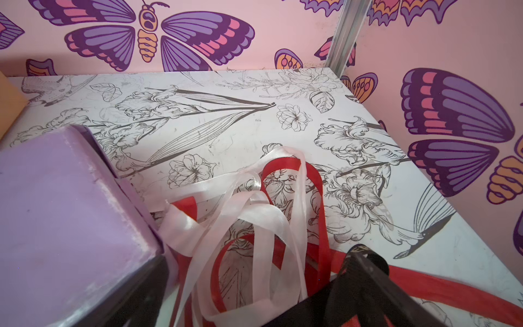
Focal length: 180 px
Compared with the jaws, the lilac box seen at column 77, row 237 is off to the left.
